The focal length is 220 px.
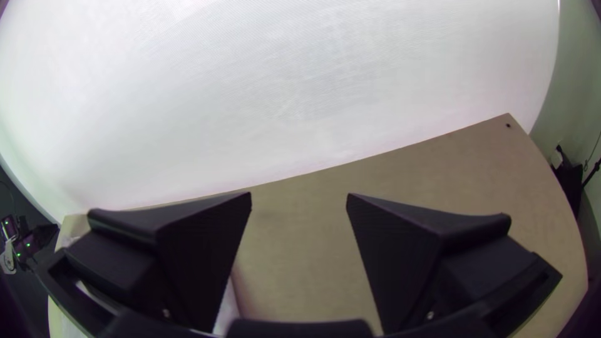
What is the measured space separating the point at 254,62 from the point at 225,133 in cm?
8.3

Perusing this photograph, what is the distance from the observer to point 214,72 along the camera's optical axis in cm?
17.0

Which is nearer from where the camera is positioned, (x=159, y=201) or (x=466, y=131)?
(x=466, y=131)

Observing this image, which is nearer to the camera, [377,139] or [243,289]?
[243,289]

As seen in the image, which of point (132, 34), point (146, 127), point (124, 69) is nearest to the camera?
point (132, 34)

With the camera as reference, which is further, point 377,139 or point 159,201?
point 159,201

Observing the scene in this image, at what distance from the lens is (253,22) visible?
14.6 cm

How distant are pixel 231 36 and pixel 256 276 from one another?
19.9cm

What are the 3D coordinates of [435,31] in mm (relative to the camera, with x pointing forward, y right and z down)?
(153, 128, -105)

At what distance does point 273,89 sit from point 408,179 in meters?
0.145

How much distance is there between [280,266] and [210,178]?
149 millimetres

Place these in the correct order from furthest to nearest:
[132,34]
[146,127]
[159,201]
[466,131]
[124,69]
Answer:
[159,201] → [146,127] → [466,131] → [124,69] → [132,34]

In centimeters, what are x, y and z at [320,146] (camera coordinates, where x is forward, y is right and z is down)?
(23.1, 2.3, 0.4)

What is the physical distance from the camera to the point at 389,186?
17.5cm

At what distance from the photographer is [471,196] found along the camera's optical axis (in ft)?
0.447

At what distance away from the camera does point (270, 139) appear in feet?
0.736

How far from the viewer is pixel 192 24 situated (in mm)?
139

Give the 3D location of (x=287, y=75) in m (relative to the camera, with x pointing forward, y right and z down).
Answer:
(0.180, -0.011, -0.058)

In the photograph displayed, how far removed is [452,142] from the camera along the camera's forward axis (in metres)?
0.178

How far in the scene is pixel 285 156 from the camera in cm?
23.7

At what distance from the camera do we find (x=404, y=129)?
215mm

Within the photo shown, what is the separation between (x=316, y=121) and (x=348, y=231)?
0.361 ft

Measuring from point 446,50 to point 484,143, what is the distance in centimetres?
10.4
